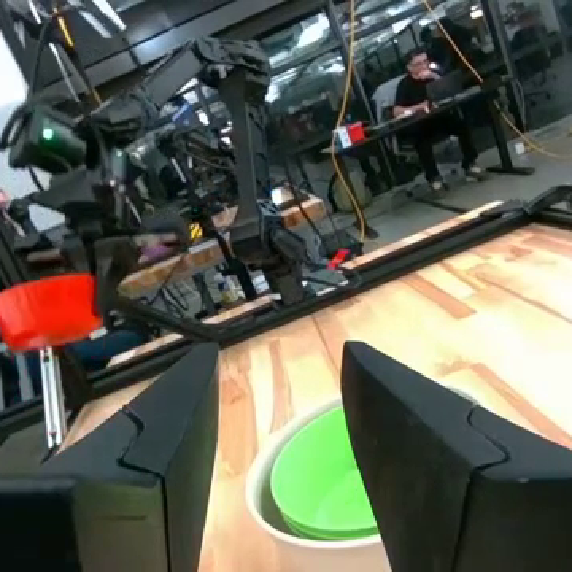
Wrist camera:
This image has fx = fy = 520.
hand lateral shift for the bright green round plastic bowl located at <318, 493>:
40 millimeters to the right
fingers to the red bowl located at <43, 315> forward along the gripper's pointing direction:
359 millimeters
viewer distance to the bright green round plastic bowl located at <318, 493>:
337 millimeters
the bright green round plastic bowl located at <318, 493> offset above or below gripper aim (wrist camera):
190 millimeters down
the red bowl located at <43, 315> left-right relation to gripper:
left
